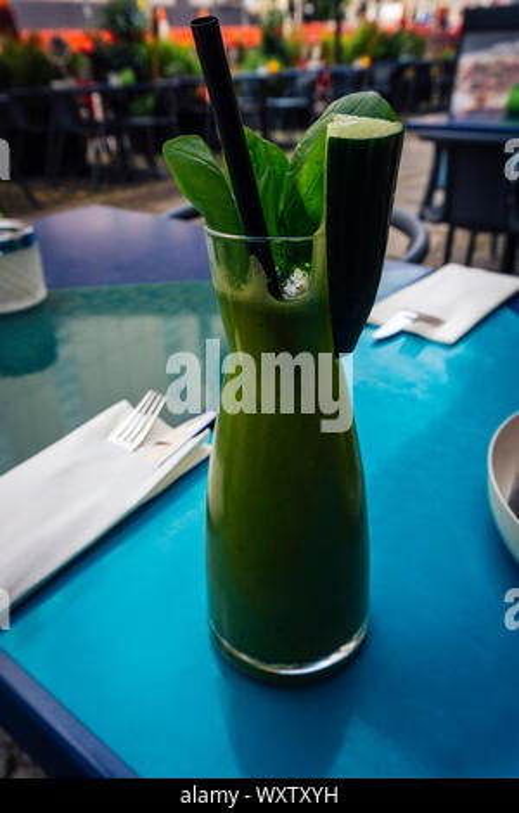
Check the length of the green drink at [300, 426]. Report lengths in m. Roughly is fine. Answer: I'd guess 0.27 m.
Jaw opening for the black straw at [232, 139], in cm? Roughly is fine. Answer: Approximately 1 cm.
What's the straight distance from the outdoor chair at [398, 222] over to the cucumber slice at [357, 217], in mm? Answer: Around 1160 mm.
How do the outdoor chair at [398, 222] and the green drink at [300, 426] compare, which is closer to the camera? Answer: It's the green drink.
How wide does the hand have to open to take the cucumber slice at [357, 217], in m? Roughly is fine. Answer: 0.03 m wide.
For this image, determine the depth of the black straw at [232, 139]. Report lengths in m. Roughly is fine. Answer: The depth is 0.36 m.
